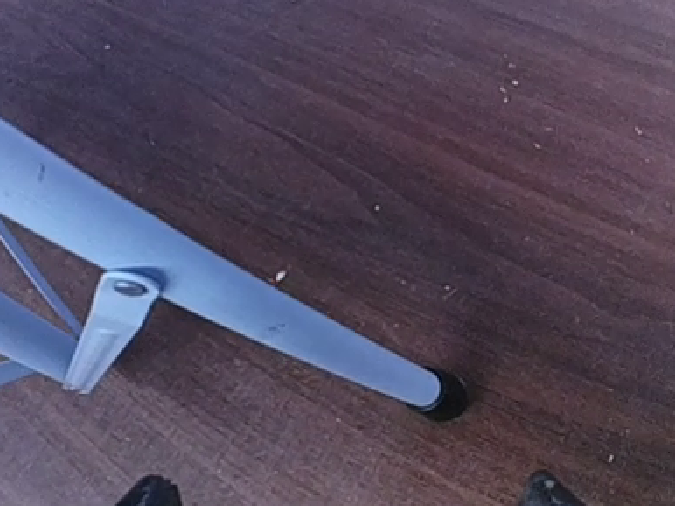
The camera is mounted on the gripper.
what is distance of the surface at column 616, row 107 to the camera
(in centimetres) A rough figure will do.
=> 27 centimetres
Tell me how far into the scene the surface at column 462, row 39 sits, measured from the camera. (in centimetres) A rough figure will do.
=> 30 centimetres
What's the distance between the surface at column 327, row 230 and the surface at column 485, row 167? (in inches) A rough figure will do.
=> 3 inches
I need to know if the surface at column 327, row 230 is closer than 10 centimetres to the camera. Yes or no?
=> no
